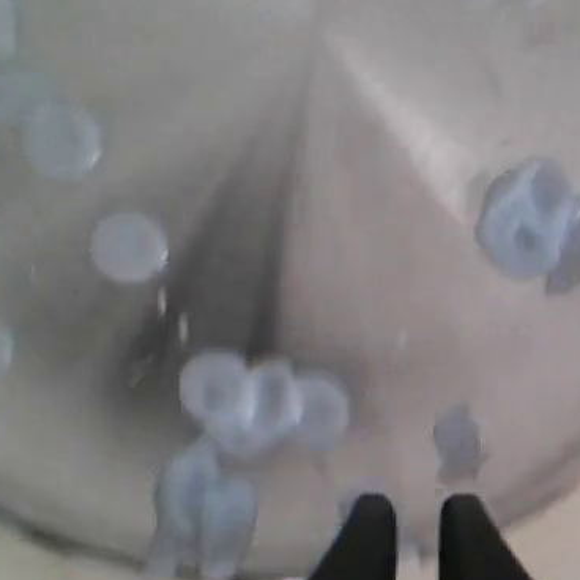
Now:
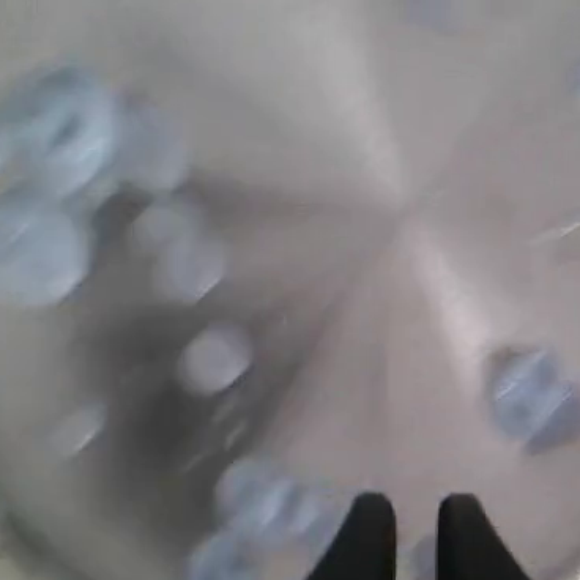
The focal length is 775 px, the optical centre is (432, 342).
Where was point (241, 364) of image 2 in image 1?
[169, 240]
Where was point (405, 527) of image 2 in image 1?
[414, 403]
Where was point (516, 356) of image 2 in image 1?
[503, 177]
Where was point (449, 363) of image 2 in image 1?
[423, 199]
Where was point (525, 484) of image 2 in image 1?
[550, 329]
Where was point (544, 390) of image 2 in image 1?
[550, 210]
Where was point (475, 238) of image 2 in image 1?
[419, 34]
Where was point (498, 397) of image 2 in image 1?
[493, 231]
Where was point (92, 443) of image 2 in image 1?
[15, 366]
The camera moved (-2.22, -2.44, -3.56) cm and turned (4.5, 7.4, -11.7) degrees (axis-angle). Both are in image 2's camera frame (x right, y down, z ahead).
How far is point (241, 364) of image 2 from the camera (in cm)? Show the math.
Match in image 1: (169, 240)
Lens distortion: small
Corrected for the turn = (169, 240) rotated by (-4.5, -7.4, 11.7) degrees = (77, 234)
Disparity in x = 77 - 241 = -164 px
Pixels from centre = 77 - 432 = -355 px
Depth = (focal length · move right - pixels from centre · move ahead) / disparity = (775 · (-2.22) - (-355) · (-3.56)) / (-164) = (-1720.5 - 1263.8) / (-164) = -2984.3 / (-164) = 18.2 cm
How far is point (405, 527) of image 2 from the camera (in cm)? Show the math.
Match in image 1: (414, 403)
Lens distortion: small
Corrected for the turn = (414, 403) rotated by (-4.5, -7.4, 11.7) degrees = (294, 450)
Disparity in x = 294 - 405 = -111 px
Pixels from centre = 294 - 432 = -138 px
Depth = (focal length · move right - pixels from centre · move ahead) / disparity = (775 · (-2.22) - (-138) · (-3.56)) / (-111) = (-1720.5 - 491.28) / (-111) = -2211.78 / (-111) = 19.9 cm
